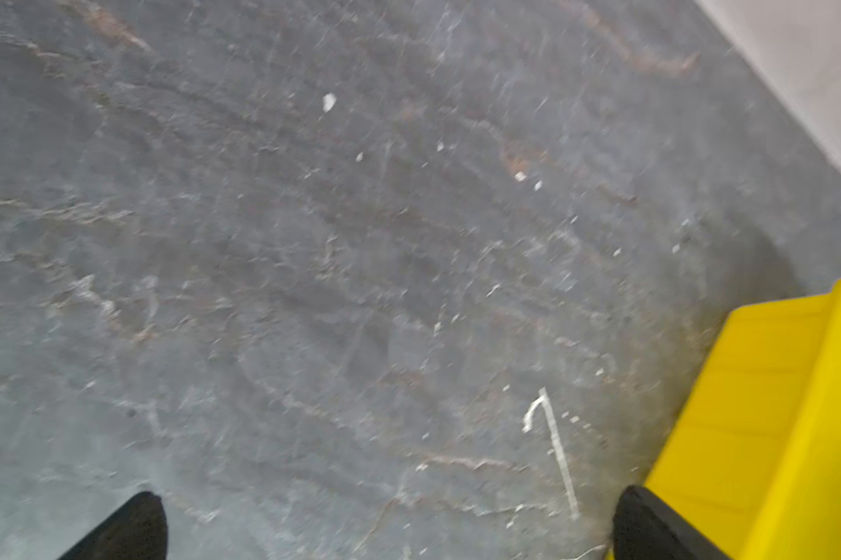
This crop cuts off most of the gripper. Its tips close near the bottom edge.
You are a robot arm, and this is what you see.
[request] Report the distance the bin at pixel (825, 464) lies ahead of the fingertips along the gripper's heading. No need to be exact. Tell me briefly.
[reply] Looks like 18 centimetres.
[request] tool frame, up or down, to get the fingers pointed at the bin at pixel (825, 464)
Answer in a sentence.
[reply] You'd move down.
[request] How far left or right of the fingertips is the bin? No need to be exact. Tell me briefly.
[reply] 33 centimetres right, more or less.
